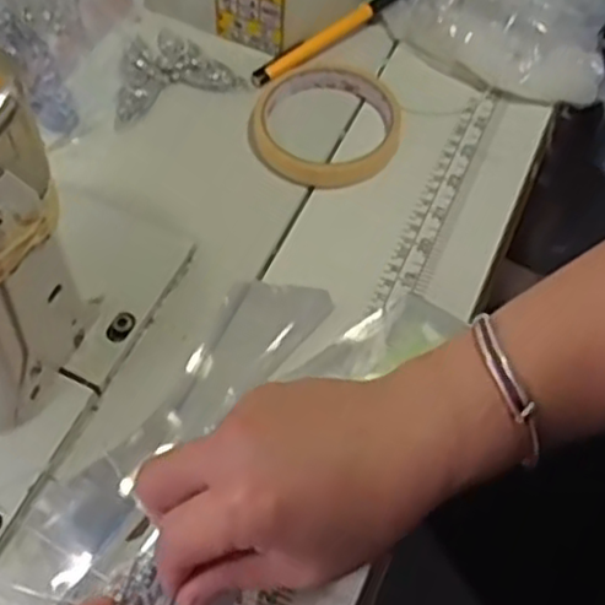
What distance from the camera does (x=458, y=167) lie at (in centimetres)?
51.0

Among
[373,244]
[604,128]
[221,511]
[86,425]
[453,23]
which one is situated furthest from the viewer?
[604,128]

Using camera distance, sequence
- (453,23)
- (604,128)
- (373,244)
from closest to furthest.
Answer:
(373,244)
(453,23)
(604,128)

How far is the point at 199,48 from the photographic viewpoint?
0.58 meters

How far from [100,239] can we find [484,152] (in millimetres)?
232

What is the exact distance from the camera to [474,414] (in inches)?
12.94

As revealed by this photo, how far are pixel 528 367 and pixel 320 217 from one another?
19.1cm

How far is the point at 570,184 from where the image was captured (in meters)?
0.66

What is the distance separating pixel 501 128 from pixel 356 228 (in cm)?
11.9

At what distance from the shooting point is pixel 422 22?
1.812 ft

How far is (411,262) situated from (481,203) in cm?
6.1

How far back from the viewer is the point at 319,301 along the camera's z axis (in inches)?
17.85

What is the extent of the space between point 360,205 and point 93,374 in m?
0.17

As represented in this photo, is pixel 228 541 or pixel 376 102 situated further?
pixel 376 102

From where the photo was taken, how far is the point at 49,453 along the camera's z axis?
415mm

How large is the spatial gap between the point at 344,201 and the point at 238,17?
0.15 meters

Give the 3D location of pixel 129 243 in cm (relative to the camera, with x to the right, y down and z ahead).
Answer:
(-9.6, -3.3, 47.7)

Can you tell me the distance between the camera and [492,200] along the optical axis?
19.71 inches

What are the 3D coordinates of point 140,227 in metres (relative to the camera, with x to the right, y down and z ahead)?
(-0.091, -0.043, 0.484)

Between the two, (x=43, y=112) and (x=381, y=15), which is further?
(x=381, y=15)

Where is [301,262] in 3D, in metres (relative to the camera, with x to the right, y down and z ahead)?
(-0.001, -0.023, 0.472)

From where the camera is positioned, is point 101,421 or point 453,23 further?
point 453,23

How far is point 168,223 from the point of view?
49.0 cm
